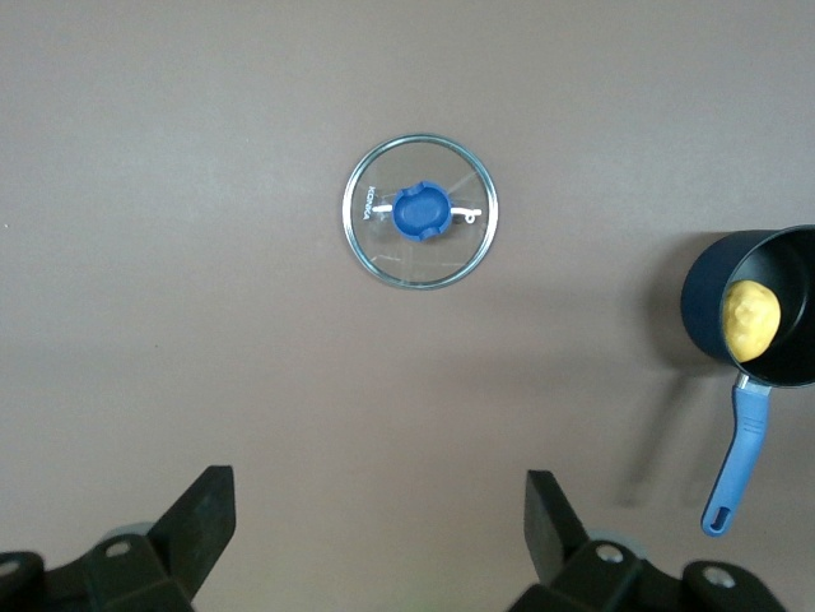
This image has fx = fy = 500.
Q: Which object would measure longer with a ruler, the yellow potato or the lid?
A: the lid
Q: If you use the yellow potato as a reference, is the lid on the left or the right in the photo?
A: left
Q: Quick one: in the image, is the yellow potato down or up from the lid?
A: down
